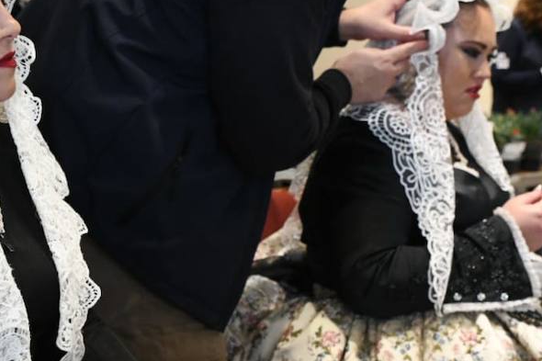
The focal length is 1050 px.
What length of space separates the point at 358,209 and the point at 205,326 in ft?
1.27

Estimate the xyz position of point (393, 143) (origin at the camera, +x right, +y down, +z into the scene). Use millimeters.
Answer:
(234, -71, 2075)

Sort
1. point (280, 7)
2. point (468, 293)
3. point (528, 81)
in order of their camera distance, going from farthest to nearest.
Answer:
point (528, 81) → point (468, 293) → point (280, 7)

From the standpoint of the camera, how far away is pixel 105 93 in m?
1.74

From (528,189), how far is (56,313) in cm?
400

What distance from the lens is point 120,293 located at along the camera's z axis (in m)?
1.82

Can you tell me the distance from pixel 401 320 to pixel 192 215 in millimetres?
509

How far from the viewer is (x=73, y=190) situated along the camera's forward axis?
70.3 inches

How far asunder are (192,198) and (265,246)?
0.62 m

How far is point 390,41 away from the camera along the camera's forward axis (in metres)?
2.20

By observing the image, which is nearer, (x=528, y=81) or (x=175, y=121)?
(x=175, y=121)

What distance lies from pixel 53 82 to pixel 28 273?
0.45 meters

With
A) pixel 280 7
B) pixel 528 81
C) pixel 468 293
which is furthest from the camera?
pixel 528 81

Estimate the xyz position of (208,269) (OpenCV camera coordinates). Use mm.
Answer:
(-109, 157, 1839)

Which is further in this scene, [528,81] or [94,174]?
[528,81]

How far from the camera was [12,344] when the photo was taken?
4.38 feet

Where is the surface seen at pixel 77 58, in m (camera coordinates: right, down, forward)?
(-0.33, -0.21, 1.75)

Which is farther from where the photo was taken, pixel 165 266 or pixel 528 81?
pixel 528 81

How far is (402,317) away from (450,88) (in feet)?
1.63

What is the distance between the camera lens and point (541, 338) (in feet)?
6.74

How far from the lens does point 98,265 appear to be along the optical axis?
71.1 inches

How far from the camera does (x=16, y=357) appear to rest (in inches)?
52.5

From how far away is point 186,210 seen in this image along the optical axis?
1.80m
